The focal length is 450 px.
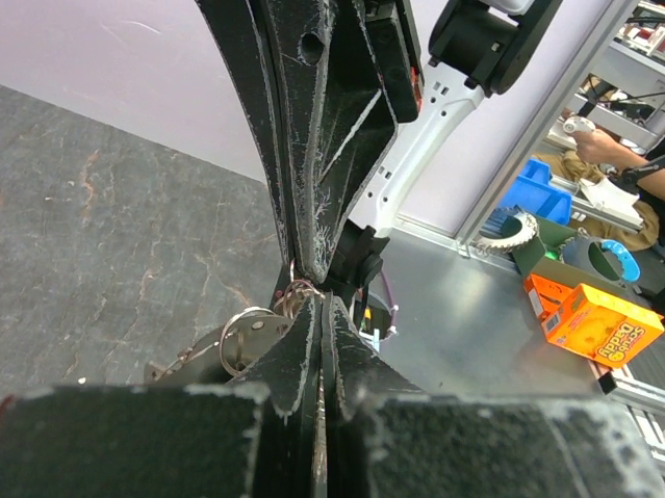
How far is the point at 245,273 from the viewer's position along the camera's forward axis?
0.616 metres

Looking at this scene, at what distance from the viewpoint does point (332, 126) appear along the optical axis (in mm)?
174

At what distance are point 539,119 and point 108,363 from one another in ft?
2.345

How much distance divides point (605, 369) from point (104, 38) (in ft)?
3.265

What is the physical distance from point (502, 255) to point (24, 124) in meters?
0.874

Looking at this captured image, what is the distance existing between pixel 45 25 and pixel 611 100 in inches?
39.68

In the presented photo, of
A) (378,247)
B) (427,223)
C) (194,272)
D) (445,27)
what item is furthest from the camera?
(427,223)

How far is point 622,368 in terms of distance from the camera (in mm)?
743

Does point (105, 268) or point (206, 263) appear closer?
point (105, 268)

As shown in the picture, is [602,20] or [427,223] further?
[427,223]

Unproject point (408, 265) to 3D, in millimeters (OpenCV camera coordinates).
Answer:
(129, 28, 770)

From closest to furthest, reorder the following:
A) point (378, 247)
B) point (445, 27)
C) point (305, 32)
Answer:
1. point (305, 32)
2. point (445, 27)
3. point (378, 247)

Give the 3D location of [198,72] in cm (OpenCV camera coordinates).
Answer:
(-22.7, -29.8, 75.3)

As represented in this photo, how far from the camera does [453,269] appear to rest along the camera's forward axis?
0.814 m

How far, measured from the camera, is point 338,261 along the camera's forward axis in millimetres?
532

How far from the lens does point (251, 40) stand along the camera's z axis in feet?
0.491

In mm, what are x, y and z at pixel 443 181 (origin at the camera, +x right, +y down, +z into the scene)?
(204, -125, 829)

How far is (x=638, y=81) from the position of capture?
789 millimetres

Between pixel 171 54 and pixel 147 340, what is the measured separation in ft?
1.638

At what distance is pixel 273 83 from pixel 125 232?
51.0 centimetres

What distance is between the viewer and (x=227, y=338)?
0.156 metres

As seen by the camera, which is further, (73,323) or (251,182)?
(251,182)

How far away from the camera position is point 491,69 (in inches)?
17.50
